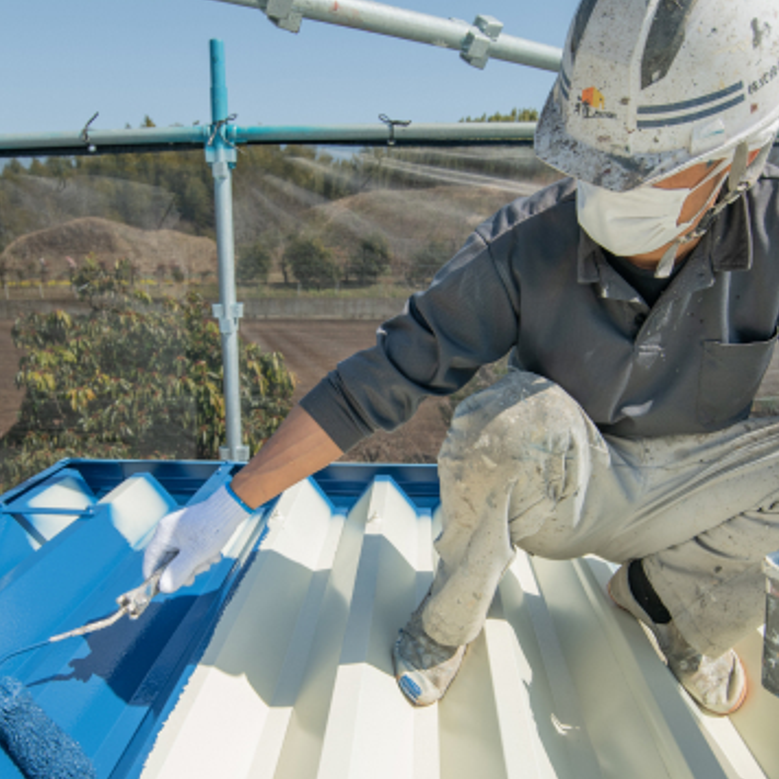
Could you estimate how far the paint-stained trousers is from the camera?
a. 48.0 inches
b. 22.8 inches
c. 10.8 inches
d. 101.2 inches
a

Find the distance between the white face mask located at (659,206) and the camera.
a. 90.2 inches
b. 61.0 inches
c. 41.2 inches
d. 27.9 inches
c

